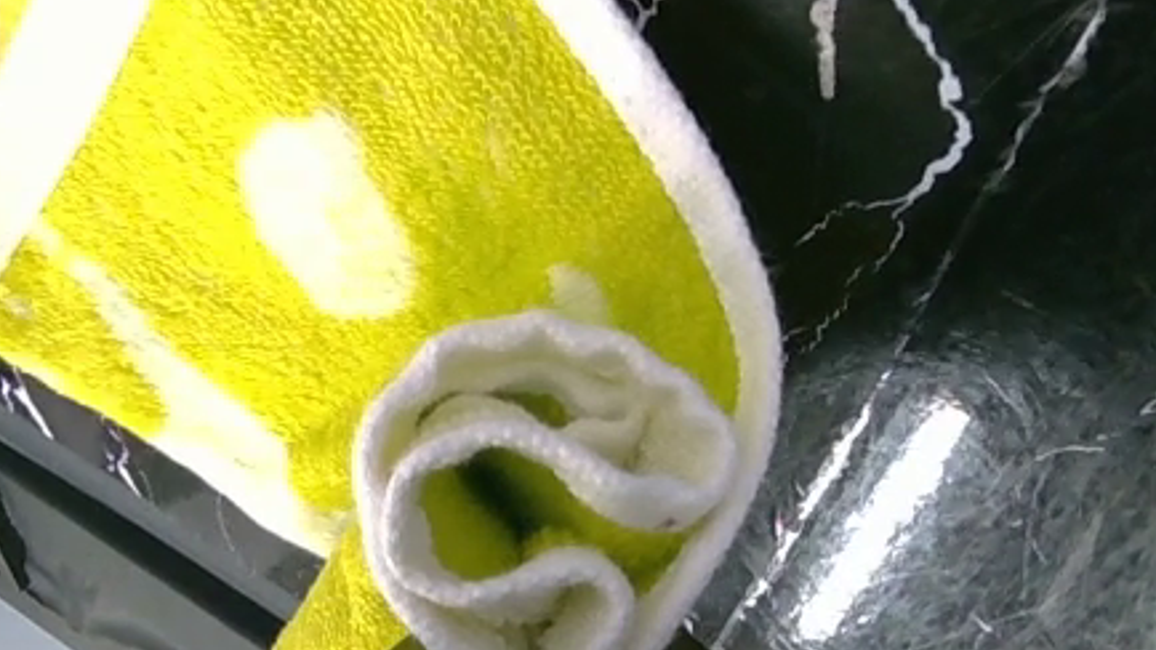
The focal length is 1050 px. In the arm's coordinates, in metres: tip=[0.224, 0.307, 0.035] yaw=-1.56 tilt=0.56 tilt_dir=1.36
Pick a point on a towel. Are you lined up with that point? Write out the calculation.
Towel: pixel (320, 179)
Where the gripper would land: (641, 460)
Error right in the picture ~ -0.043 m
Error up in the picture ~ 0.045 m
Picture right, in the arm's axes = (cos(yaw), sin(yaw)) = (cos(-1.56), sin(-1.56)) = (0.011, -1.000)
Picture up, in the arm's axes = (-sin(yaw), cos(yaw)) = (1.000, 0.011)
Move = error right * picture right + error up * picture up = -0.043 * (0.011, -1.000) + 0.045 * (1.000, 0.011) = (0.045, 0.043) m
New position = tip + move = (0.224, 0.307) + (0.045, 0.043) = (0.269, 0.350) m
Length of the move = sqrt(0.045**2 + 0.043**2) = 0.062 m
Lined up (within 0.02 m)? 0.062 >= 0.02, so no
